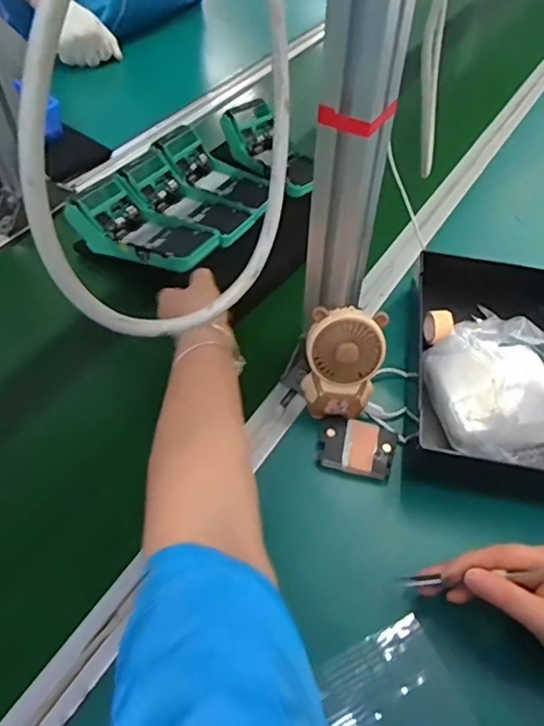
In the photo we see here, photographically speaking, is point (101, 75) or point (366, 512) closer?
point (366, 512)

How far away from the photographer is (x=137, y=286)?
68.1 cm

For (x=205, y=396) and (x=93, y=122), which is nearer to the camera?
(x=205, y=396)

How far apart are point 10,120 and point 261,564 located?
58.4 centimetres

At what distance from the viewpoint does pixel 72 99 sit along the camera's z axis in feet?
3.207

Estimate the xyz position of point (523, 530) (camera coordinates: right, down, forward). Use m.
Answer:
(0.216, 0.143, 0.456)

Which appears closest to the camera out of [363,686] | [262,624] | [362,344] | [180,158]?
[262,624]

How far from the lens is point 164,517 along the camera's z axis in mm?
318

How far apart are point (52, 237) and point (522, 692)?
436 mm

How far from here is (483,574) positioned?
1.229 ft

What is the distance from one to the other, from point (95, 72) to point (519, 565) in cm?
105.9

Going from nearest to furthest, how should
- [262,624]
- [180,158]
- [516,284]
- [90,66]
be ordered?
[262,624] → [516,284] → [180,158] → [90,66]

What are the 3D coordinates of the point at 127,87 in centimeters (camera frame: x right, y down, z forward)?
(-28.5, -54.1, 104.4)

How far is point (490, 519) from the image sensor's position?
1.526ft

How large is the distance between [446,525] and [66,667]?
319mm

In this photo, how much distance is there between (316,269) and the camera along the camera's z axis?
0.462m

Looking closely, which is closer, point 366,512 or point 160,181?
point 366,512

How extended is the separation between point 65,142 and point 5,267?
22.6 centimetres

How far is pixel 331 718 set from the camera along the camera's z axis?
0.346m

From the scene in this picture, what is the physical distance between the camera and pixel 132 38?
1.034 m

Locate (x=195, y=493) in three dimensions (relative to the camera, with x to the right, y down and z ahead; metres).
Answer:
(-0.047, 0.081, 0.328)

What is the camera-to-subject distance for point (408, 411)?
1.673 ft

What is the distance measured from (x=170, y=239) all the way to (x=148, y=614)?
1.491 feet
